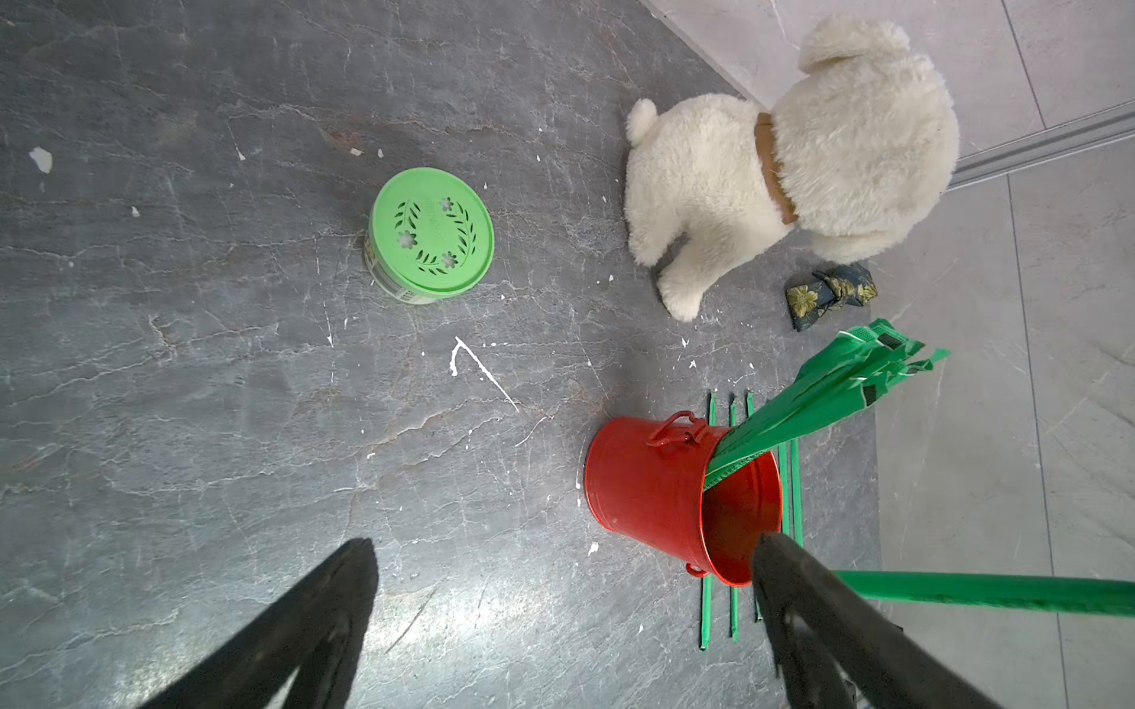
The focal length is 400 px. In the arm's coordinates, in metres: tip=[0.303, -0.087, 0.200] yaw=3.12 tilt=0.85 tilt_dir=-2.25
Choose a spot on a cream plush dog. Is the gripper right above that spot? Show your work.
Cream plush dog: at (861, 136)
Where the gripper would land: (395, 472)
Offset right in the picture ≈ 0.229 m
Offset up in the picture ≈ 0.197 m
Picture right, in the arm's axes = (cos(yaw), sin(yaw)) = (cos(3.12), sin(3.12)) = (-1.000, 0.022)
Picture up, in the arm's axes = (-sin(yaw), cos(yaw)) = (-0.022, -1.000)
Move = offset right × picture right + offset up × picture up = 0.229 × (-1.000, 0.022) + 0.197 × (-0.022, -1.000) = (-0.233, -0.192) m
Target = tip + move = (0.303, -0.087) + (-0.233, -0.192) = (0.070, -0.279) m
Distance to move = √((-0.233)² + (-0.192)²) = 0.302 m
Lined up (within 0.02 m)? 0.302 ≥ 0.02, so no
